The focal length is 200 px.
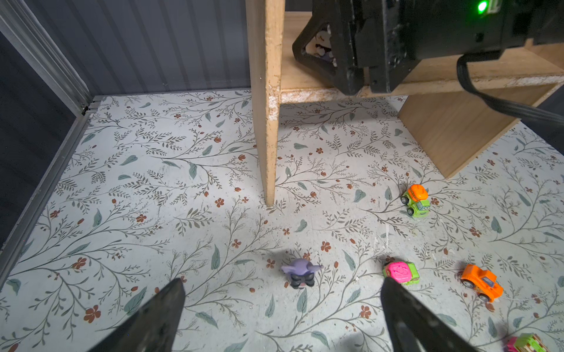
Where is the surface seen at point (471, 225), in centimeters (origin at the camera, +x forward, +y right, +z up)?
(36.3, 34.7, -8.5)

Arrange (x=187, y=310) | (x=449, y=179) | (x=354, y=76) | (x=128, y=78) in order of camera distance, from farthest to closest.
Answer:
(x=128, y=78) → (x=449, y=179) → (x=187, y=310) → (x=354, y=76)

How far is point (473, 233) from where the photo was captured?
355 mm

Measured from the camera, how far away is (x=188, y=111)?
487 mm

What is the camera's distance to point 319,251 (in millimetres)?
321

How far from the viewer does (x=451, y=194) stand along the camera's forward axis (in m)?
0.398

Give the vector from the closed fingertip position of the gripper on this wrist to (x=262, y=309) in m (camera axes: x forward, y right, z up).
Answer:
(0.178, -0.026, -0.121)

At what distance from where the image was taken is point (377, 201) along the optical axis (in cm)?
37.9

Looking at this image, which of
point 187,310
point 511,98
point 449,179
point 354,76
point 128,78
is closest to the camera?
point 354,76

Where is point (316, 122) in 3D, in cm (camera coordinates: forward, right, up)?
(49.6, 8.5, 12.5)

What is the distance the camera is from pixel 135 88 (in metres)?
0.536

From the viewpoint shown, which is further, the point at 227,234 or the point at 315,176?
the point at 315,176

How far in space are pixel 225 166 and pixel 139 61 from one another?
1.171 feet

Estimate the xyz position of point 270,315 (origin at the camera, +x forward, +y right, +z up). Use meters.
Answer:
(0.269, -0.016, -0.177)

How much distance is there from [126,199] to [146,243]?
0.310 ft

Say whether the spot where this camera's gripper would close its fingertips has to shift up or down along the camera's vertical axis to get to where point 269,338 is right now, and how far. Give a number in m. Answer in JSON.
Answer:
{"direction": "down", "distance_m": 0.145}

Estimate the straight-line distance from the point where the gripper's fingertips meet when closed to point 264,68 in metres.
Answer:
0.161

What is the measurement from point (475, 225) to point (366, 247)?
219 millimetres

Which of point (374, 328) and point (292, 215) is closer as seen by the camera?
point (374, 328)

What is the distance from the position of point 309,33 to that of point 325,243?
27.5cm

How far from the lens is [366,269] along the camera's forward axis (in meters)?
0.310

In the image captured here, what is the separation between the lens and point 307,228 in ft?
1.117

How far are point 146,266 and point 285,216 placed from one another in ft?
0.730

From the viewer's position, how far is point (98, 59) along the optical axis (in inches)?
18.61

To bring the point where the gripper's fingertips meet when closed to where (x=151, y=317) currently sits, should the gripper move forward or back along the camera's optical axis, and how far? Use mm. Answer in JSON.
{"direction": "back", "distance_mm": 22}

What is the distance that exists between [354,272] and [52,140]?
680 mm

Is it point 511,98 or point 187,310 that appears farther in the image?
point 511,98
